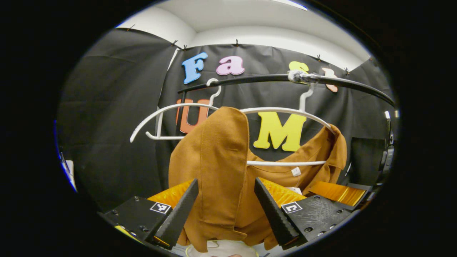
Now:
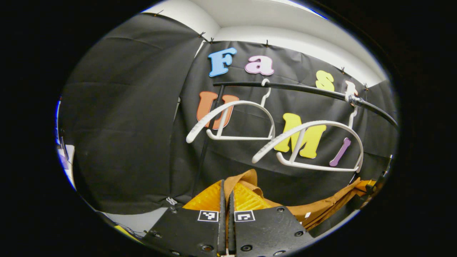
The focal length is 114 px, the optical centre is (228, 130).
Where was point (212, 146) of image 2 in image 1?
hidden
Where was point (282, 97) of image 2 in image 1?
[256, 94]
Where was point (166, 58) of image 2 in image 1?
[142, 71]
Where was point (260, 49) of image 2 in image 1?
[231, 49]
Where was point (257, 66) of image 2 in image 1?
[228, 67]
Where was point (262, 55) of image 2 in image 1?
[232, 55]
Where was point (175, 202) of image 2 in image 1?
hidden
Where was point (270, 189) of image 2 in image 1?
hidden
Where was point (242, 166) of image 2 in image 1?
hidden
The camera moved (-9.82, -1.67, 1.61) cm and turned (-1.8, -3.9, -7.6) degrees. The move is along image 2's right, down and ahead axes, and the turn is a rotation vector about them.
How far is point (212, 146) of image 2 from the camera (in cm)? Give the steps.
Same point in image 1: hidden, so can't triangulate
Depth: about 76.6 cm
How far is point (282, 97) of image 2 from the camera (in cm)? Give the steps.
Same point in image 1: (256, 94)
Lens distortion: too large to triangulate
Depth: about 67.4 cm
